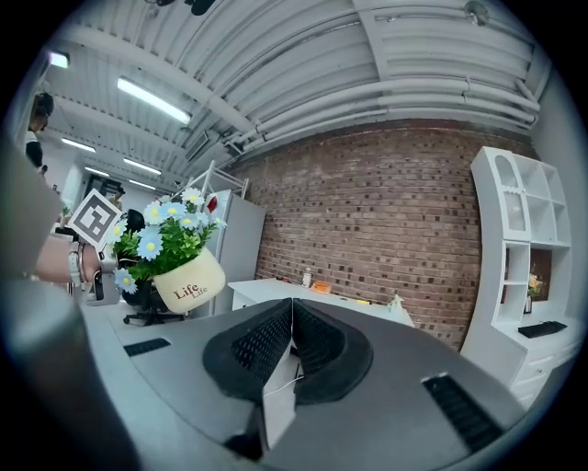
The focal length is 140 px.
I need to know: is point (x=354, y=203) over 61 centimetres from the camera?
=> yes
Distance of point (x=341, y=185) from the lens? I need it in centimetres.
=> The camera is separated from point (x=341, y=185) by 125.0 centimetres.
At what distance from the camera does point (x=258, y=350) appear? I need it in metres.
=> In this image, the depth of point (x=258, y=350) is roughly 0.065 metres.
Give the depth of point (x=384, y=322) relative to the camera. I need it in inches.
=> From where the picture was taken, point (x=384, y=322) is about 2.8 inches away.
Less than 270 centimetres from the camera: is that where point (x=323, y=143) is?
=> yes
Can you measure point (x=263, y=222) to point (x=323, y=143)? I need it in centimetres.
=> The segment joining point (x=263, y=222) and point (x=323, y=143) has a length of 117.6 centimetres.
